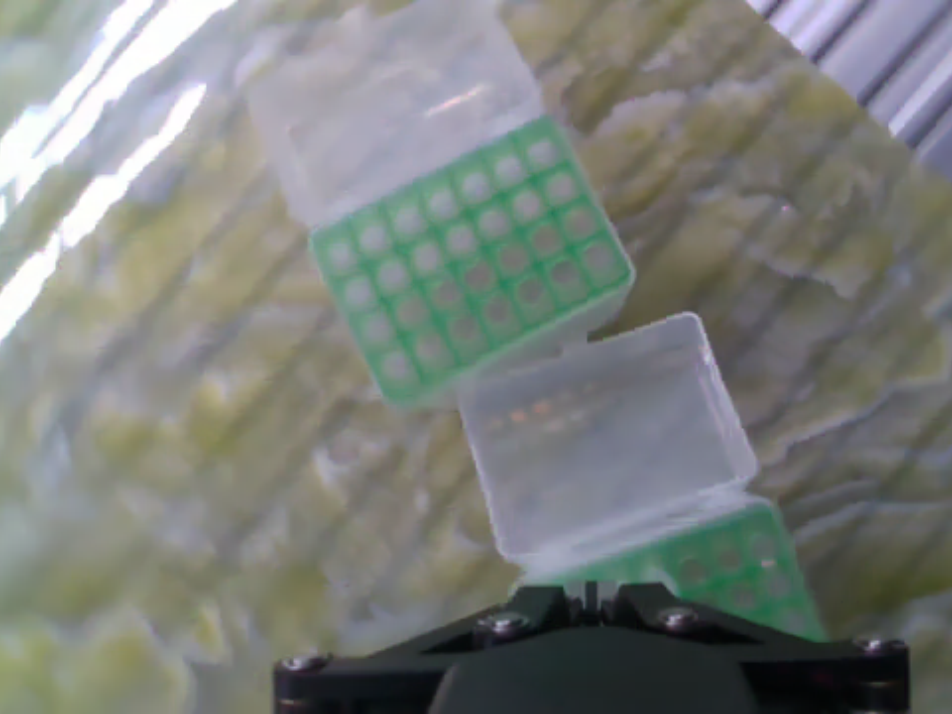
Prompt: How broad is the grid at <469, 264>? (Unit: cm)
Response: Approximately 8.7 centimeters.

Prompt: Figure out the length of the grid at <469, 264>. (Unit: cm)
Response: Approximately 12.2 centimeters.

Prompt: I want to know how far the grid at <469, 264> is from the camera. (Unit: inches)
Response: Approximately 15.6 inches.

